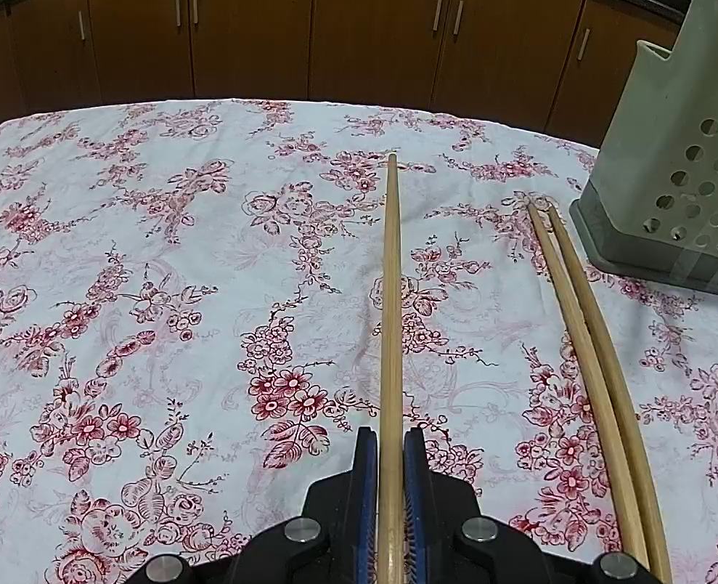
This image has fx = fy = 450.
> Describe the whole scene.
A table is covered with a white cloth printed with red and pink flowers, and a black gripper holds a light wooden stick above it. Two similar sticks lie side by side to the right, near a pale grey-green container with round holes. Brown wooden cabinets with metal handles stand in the background.
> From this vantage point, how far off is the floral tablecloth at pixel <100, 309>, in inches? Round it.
6 in
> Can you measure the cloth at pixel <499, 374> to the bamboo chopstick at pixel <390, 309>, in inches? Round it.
2 in
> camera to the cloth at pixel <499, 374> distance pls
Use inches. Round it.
6 in
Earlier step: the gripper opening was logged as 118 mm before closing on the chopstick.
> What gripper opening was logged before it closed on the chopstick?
118 mm
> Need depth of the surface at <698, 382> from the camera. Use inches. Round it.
6 in
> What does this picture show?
A black gripper holds a wooden chopstick over a table with a floral cloth, with two more sticks and a pale green holder with holes on the right.
